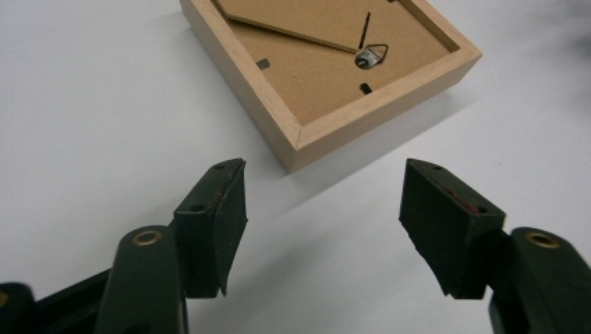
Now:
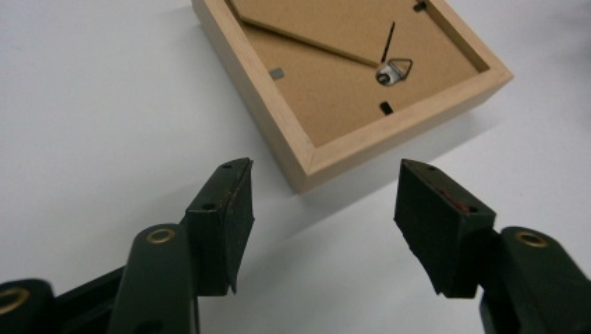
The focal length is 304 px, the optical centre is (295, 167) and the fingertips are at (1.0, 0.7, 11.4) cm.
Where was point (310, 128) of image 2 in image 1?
[296, 110]
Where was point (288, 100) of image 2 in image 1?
[275, 87]
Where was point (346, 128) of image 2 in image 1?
[330, 108]
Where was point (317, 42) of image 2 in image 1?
[298, 33]
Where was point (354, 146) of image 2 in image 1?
[338, 123]
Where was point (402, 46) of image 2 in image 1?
[378, 33]
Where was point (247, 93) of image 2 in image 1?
[237, 85]
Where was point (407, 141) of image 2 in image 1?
[390, 120]
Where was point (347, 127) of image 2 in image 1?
[331, 107]
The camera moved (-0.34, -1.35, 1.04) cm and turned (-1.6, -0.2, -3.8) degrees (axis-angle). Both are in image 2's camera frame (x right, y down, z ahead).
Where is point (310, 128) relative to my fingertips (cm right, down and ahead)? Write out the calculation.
Same point in image 1: (296, 110)
Lens distortion: small
With the camera's turn undone = (296, 110) rotated by (1.6, 0.2, 3.8) degrees = (301, 101)
Disparity in y = 101 - 128 = -27 px
Pixels from centre = 101 - 167 = -66 px
Depth = (focal length * move down - pixels from centre * move ahead) / disparity = (304 * (-1.35) - (-66) * 1.04) / (-27) = (-410.4 - (-68.64)) / (-27) = -341.76 / (-27) = 12.7 cm
Right of the camera = (x - centre x) * depth / focal length = (310 - 295) * 12.7 / 304 = 0.6 cm
Down from the camera = (y - centre y) * depth / focal length = (128 - 167) * 12.7 / 304 = -1.6 cm
Offset = (right, down, depth) - fingertips = (0.6, -1.6, 12.7) - (1.0, 0.7, 11.4) = (-0.4, -2.3, 1.3) cm
Is that point where the fingertips would close? no
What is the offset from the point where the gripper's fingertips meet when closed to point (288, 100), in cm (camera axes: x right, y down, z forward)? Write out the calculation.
Same point in image 1: (275, 87)
Lens distortion: small
With the camera's turn undone = (275, 87) rotated by (1.6, 0.2, 3.8) degrees = (282, 77)
Disparity in y = 77 - 100 = -23 px
Pixels from centre = 77 - 167 = -90 px
Depth = (focal length * move down - pixels from centre * move ahead) / disparity = (304 * (-1.35) - (-90) * 1.04) / (-23) = (-410.4 - (-93.6)) / (-23) = -316.8 / (-23) = 13.8 cm
Right of the camera = (x - centre x) * depth / focal length = (288 - 295) * 13.8 / 304 = -0.3 cm
Down from the camera = (y - centre y) * depth / focal length = (100 - 167) * 13.8 / 304 = -3.0 cm
Offset = (right, down, depth) - fingertips = (-0.3, -3.0, 13.8) - (1.0, 0.7, 11.4) = (-1.3, -3.7, 2.4) cm
Is that point where the fingertips would close? no
